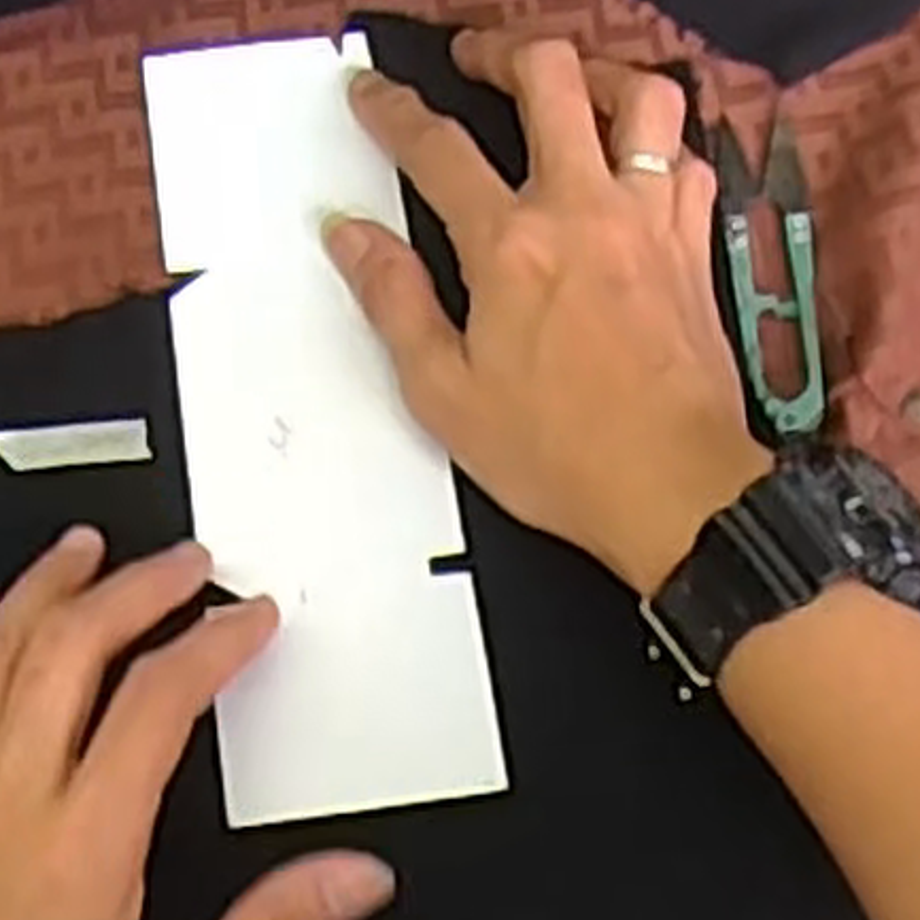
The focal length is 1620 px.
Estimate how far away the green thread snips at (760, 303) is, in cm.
46.6
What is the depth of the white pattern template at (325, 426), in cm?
45.2
